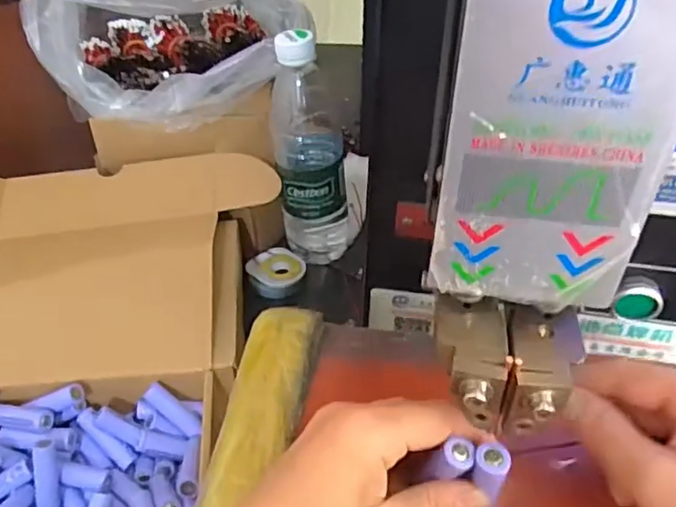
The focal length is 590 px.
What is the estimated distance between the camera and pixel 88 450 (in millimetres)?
407

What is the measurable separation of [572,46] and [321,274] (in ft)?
1.432

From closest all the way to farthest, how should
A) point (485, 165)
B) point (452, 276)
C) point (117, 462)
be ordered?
point (485, 165)
point (452, 276)
point (117, 462)

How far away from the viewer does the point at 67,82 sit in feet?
1.594

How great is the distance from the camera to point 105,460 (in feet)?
1.322

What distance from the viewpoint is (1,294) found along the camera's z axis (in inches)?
20.65

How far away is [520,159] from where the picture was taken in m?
0.194

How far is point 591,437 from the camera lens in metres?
0.269

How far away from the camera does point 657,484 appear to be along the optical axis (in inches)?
9.45

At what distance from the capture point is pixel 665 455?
0.244m

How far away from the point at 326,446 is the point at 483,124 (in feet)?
0.450

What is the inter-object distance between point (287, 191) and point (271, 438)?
27.7 cm

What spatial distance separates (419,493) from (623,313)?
198 millimetres

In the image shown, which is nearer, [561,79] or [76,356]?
[561,79]

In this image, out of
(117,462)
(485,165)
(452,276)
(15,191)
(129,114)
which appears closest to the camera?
(485,165)

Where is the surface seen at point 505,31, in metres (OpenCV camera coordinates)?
(0.048, -0.063, 0.169)

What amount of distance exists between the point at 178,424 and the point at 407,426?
0.703 feet

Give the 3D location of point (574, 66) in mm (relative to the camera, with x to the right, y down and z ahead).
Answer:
(68, -54, 172)

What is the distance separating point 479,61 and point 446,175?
41 mm

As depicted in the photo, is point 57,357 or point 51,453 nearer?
point 51,453

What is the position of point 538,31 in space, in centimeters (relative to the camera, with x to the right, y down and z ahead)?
(5.6, -6.3, 16.7)

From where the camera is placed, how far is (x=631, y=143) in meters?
0.184

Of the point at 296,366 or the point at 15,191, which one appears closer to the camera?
the point at 296,366
